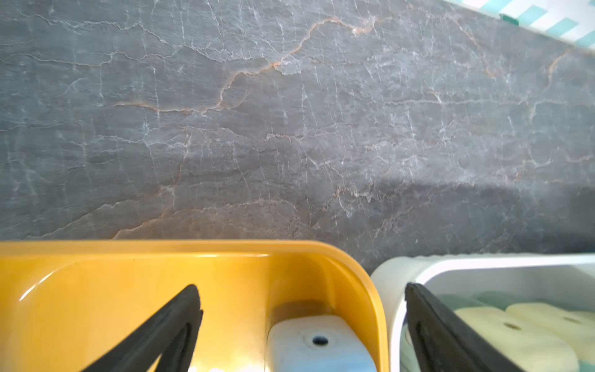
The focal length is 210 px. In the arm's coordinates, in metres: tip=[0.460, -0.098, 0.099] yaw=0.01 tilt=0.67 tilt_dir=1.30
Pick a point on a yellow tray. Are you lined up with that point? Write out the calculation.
Yellow tray: at (81, 291)
Where the gripper would land if lowered vertically: (279, 263)
Error right in the picture ≈ -0.136 m
Error up in the picture ≈ -0.012 m
Picture right, in the arm's axes = (cos(yaw), sin(yaw)) = (cos(0.01), sin(0.01)) = (1.000, 0.010)
Picture up, in the arm's axes = (-sin(yaw), cos(yaw)) = (-0.010, 1.000)
Move = error right × picture right + error up × picture up = -0.136 × (1.000, 0.010) + (-0.012) × (-0.010, 1.000) = (-0.136, -0.013) m
New position = tip + move = (0.460, -0.098) + (-0.136, -0.013) = (0.324, -0.111) m
Length of the move = √((-0.136)² + (-0.013)²) = 0.137 m
Lined up (within 0.02 m)? 0.137 ≥ 0.02, so no
